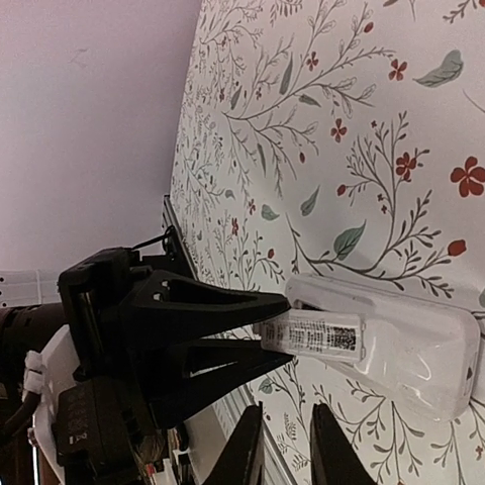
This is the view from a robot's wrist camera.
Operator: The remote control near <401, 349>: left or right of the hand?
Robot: Relative to the end effector, the remote control near <401, 349> falls on the right.
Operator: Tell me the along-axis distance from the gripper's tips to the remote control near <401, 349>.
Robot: To be level with the remote control near <401, 349>, the gripper must still advance 1.5in.
